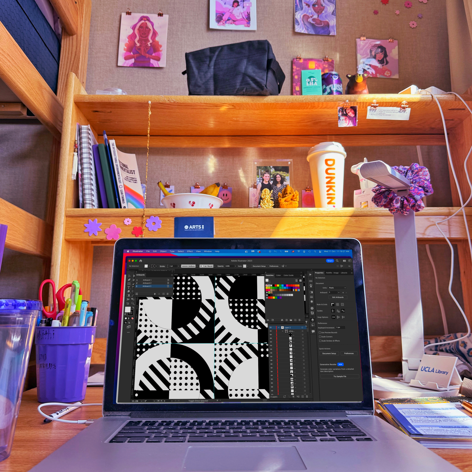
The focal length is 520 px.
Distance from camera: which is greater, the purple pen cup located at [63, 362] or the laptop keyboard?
purple pen cup
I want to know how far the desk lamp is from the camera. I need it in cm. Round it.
94
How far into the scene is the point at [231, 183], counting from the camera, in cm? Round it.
120
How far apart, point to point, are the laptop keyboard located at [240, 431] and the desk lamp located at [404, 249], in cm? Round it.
48
